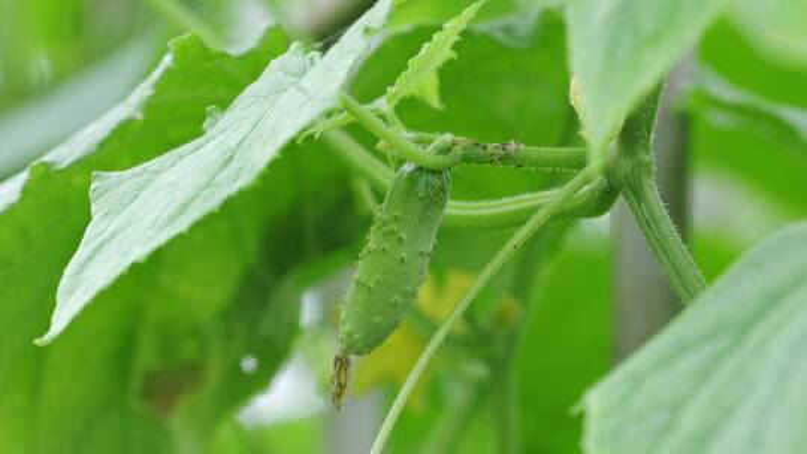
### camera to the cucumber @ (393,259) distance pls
about 65cm

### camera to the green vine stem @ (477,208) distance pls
about 72cm

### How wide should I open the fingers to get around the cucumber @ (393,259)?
about 2cm

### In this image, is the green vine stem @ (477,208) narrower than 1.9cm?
yes

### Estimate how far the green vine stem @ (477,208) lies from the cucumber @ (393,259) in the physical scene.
about 8cm

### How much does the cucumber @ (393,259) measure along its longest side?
about 6cm

